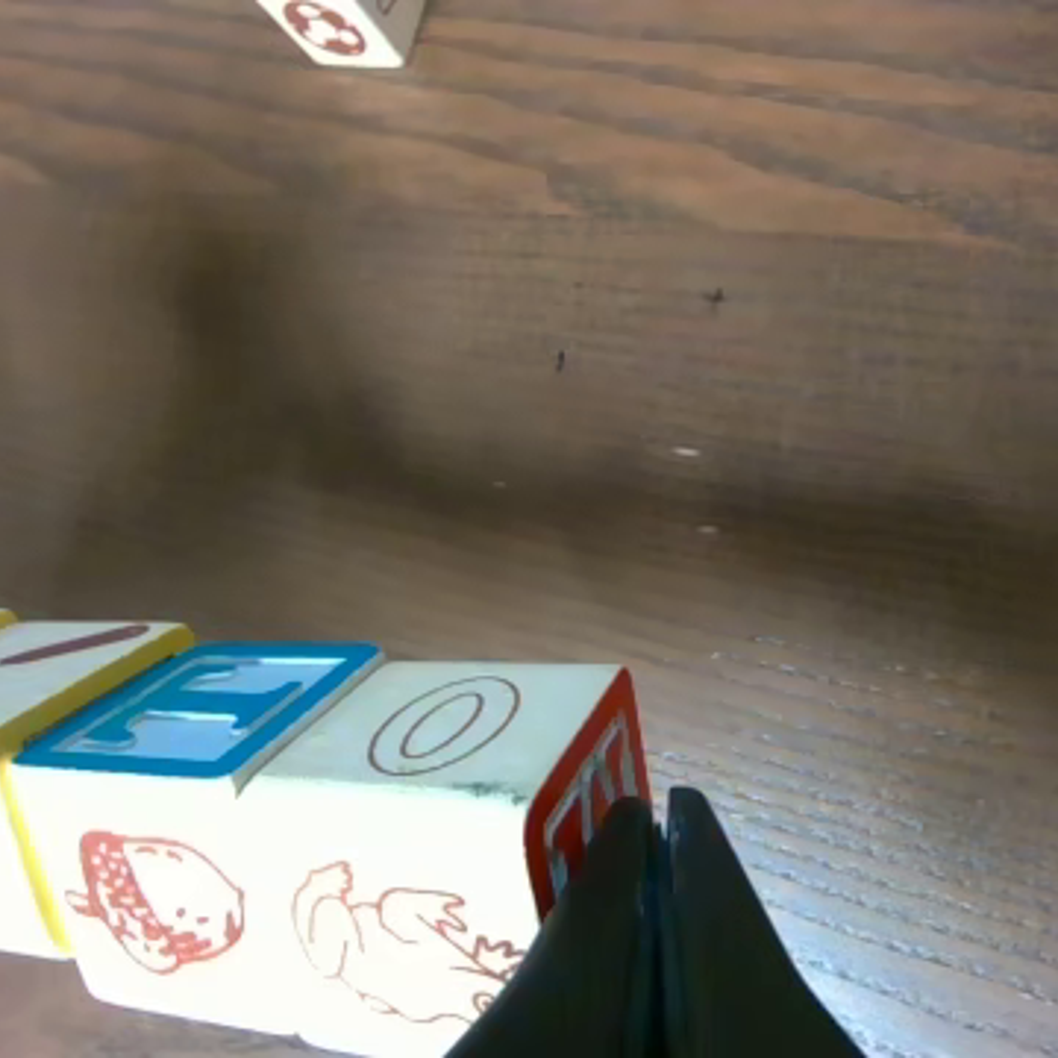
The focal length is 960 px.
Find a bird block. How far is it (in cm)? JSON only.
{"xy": [459, 768], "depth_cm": 9.1}
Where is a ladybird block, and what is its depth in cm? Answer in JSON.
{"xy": [133, 774], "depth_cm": 9.7}
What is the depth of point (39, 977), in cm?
23.7
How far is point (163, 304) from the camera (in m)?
0.27
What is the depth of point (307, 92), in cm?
26.9
